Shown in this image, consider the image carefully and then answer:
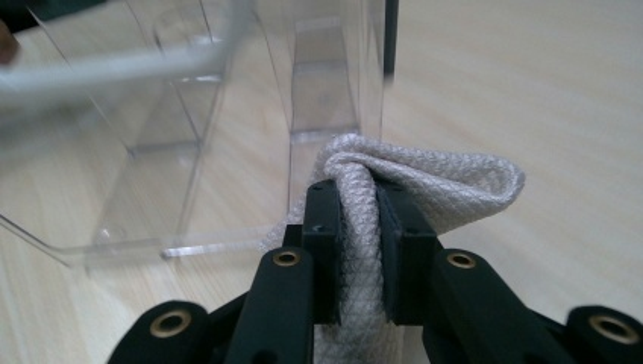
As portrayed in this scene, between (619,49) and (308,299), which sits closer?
(308,299)

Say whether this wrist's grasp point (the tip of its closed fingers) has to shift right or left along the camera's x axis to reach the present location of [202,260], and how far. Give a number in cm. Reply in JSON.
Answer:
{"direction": "left", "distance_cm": 6.4}

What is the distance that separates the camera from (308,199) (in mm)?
91

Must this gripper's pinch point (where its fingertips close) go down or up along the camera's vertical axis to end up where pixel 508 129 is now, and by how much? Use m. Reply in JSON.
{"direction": "up", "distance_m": 0.039}

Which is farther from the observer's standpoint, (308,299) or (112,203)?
(112,203)

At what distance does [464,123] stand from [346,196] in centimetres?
13.4

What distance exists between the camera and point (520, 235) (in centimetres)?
14.5

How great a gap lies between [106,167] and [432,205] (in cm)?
19.5

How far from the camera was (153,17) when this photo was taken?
0.35m

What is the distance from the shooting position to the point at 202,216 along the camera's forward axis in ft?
0.56

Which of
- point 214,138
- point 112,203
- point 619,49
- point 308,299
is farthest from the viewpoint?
point 619,49

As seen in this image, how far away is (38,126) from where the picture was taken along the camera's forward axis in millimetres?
238

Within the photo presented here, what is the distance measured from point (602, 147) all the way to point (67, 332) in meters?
0.27

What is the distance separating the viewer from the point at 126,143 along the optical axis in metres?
0.21

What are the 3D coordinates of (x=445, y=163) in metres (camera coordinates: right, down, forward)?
(0.039, -0.006, 0.103)

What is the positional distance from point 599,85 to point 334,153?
0.667 ft

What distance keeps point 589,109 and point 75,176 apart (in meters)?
0.31

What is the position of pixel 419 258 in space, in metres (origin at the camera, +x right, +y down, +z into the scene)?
(0.022, 0.017, 0.072)

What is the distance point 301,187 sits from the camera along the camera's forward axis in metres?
0.18

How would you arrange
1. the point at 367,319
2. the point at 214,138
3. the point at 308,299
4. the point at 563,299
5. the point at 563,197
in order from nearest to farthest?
1. the point at 308,299
2. the point at 367,319
3. the point at 563,299
4. the point at 563,197
5. the point at 214,138

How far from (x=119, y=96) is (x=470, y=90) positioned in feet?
0.85

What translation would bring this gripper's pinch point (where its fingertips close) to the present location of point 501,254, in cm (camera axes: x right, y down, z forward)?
(6.9, 2.2, 2.8)

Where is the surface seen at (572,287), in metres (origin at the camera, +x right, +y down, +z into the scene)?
(0.100, 0.041, 0.129)

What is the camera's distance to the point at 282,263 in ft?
0.23

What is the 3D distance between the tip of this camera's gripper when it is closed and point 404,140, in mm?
95

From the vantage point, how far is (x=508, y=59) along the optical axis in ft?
0.77
